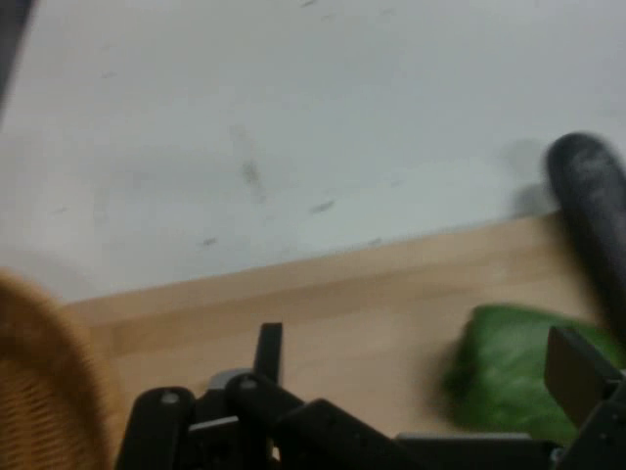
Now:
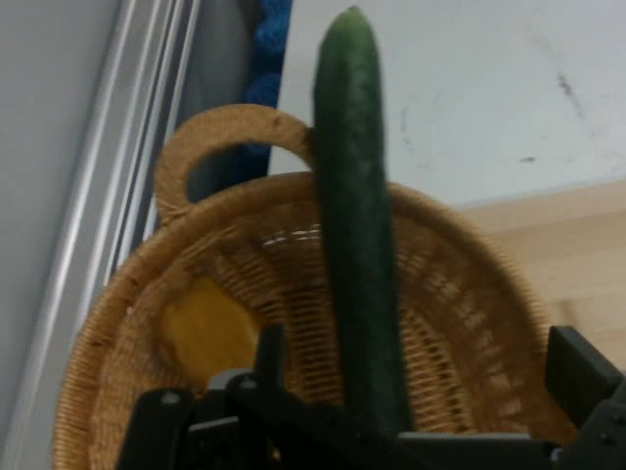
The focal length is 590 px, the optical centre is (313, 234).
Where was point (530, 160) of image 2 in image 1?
[206, 243]
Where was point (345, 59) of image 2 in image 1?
out of view
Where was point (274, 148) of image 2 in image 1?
out of view
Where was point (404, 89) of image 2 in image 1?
[104, 168]
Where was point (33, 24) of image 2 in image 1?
out of view
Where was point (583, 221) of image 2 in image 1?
[231, 307]
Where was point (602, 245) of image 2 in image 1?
[243, 331]
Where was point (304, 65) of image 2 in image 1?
[13, 138]
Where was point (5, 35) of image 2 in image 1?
out of view
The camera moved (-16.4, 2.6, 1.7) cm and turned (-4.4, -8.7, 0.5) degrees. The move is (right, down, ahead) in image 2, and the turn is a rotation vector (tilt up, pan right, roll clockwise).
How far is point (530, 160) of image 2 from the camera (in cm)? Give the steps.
In image 1: (206, 243)
Lens distortion: small
Without the rotation = (206, 243) rotated by (4.4, 8.7, -0.5) degrees = (297, 198)
Disparity in x = 297 − 530 = -233 px
Pixels from centre = 297 − 313 = -16 px
Depth = (focal length × move right − pixels from centre × move ahead) ÷ disparity = (590 × (-16.4) − (-16) × 1.7) ÷ (-233) = (-9676 − (-27.2)) ÷ (-233) = -9648.8 ÷ (-233) = 41.4 cm
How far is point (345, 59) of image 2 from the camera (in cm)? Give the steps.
In image 1: out of view, so can't triangulate
Depth ≈ 28.8 cm
